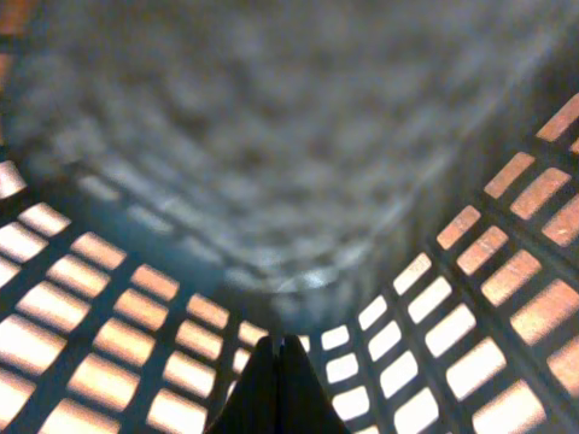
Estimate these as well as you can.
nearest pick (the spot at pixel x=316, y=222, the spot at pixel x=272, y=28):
the spot at pixel x=272, y=28
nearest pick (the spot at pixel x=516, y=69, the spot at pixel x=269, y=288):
the spot at pixel x=516, y=69
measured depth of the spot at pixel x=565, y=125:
20.5cm
